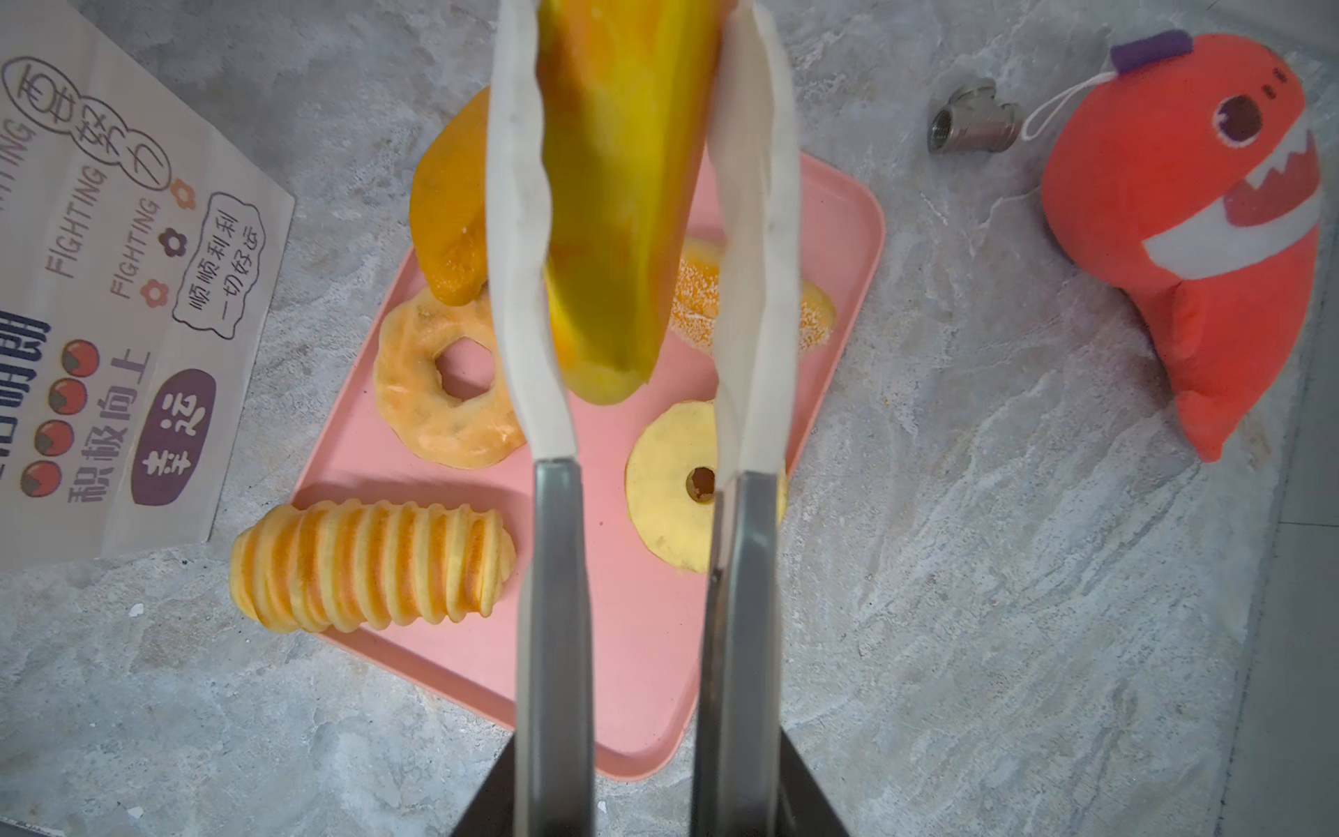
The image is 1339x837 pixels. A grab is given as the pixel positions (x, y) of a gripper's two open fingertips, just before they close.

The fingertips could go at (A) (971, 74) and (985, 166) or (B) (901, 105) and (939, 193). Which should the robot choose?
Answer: A

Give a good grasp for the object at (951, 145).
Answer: [[964, 178], [977, 66]]

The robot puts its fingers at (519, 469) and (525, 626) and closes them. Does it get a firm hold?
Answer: No

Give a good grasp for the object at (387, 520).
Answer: [[384, 481], [392, 642]]

